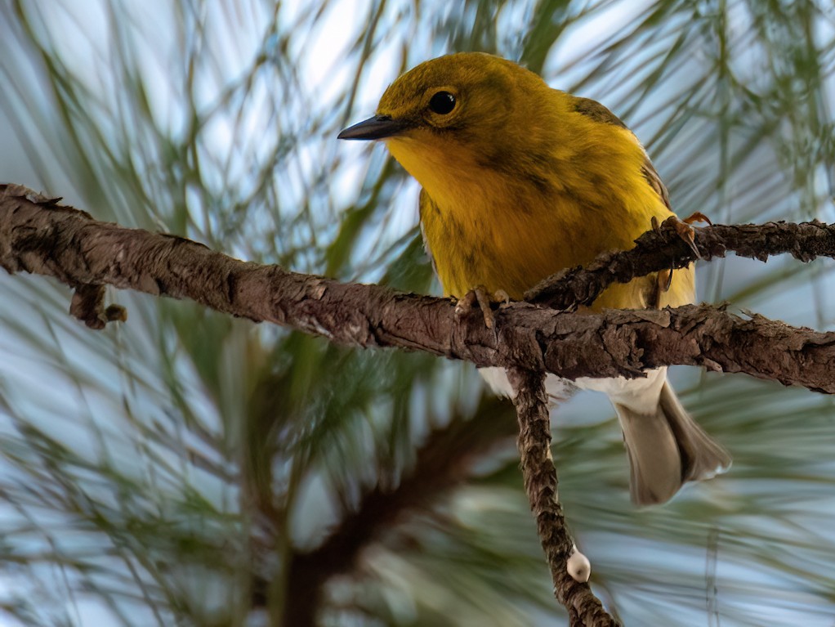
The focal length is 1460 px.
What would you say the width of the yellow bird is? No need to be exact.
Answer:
5 centimetres.
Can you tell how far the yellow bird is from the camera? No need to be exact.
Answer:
28 centimetres.
